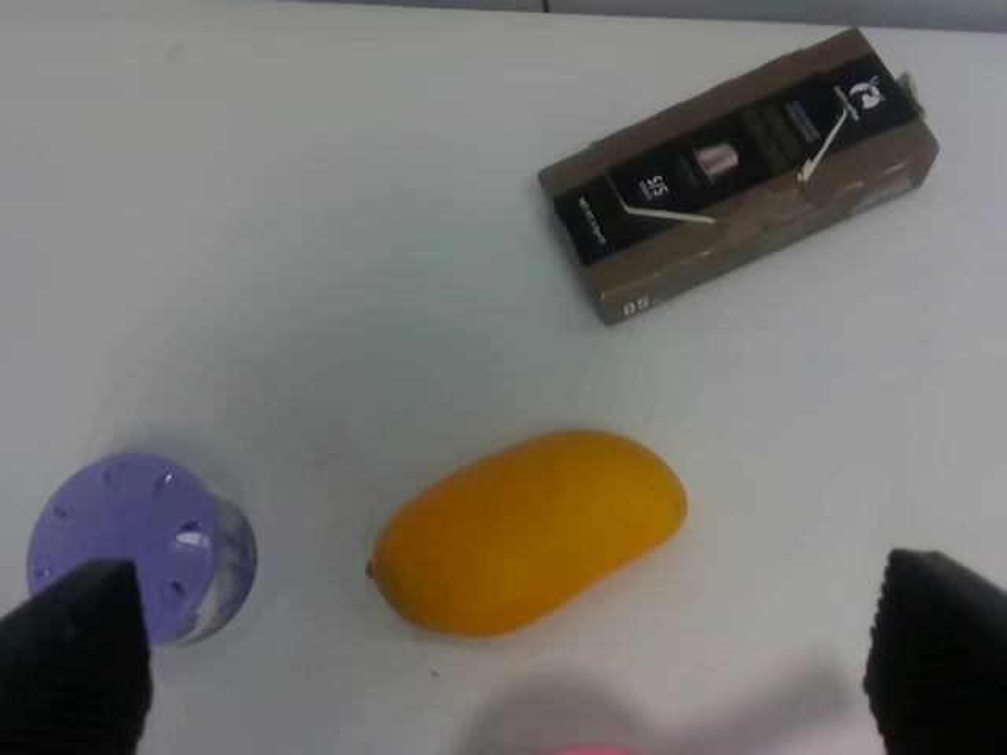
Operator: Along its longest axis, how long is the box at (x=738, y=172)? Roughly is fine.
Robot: ~15 cm.
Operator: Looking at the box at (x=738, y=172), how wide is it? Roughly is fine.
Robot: ~7 cm.
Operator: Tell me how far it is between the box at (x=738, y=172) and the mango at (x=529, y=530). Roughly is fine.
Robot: ~17 cm.
